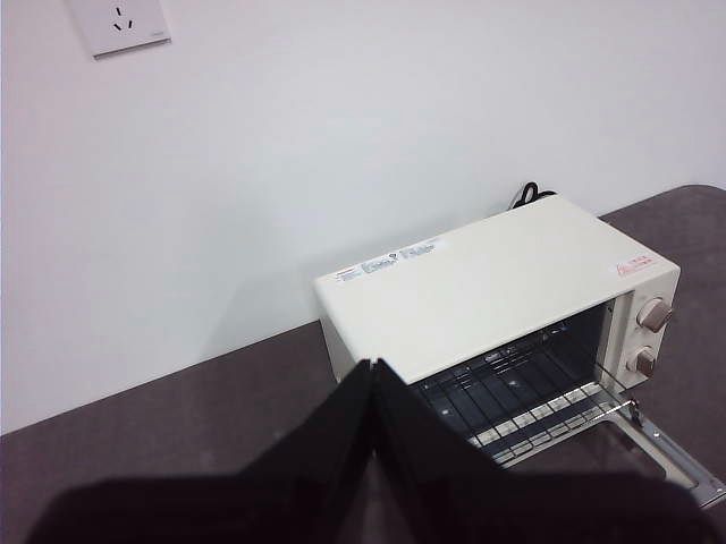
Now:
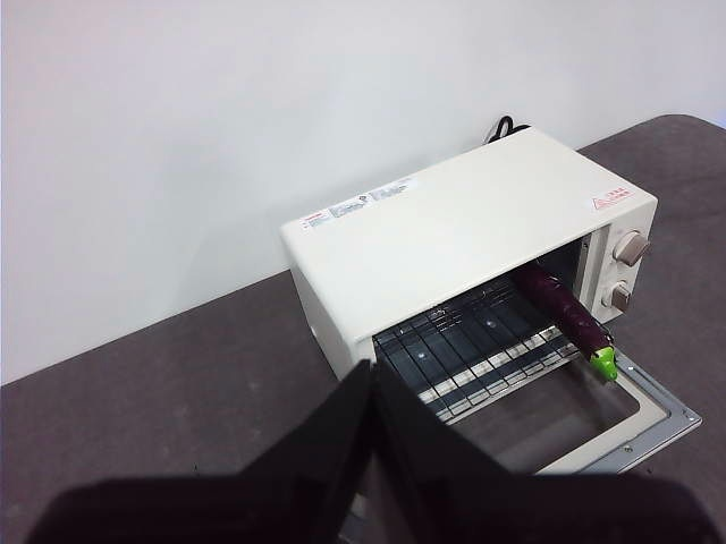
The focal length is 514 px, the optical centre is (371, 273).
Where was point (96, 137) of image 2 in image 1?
[150, 192]
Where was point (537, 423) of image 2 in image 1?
hidden
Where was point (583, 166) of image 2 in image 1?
[606, 232]
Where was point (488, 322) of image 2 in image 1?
[512, 382]
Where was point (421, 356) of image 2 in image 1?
[445, 412]
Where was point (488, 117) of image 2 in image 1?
[513, 183]
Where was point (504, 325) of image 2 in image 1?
[528, 386]
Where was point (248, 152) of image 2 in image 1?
[287, 209]
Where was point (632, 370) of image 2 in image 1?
[658, 436]
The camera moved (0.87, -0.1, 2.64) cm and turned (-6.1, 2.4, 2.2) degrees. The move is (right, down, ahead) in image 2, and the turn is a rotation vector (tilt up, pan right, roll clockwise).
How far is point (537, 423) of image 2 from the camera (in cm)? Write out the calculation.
In image 1: hidden, so can't triangulate
Estimated depth: about 59.2 cm
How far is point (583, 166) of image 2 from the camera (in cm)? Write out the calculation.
In image 1: (606, 232)
Lens distortion: small
With the camera's turn undone = (606, 232) rotated by (6.1, -2.4, -2.2) degrees = (581, 169)
Disparity in y = 169 - 166 = 3 px, too small to triangulate
Estimated depth: about 60.0 cm
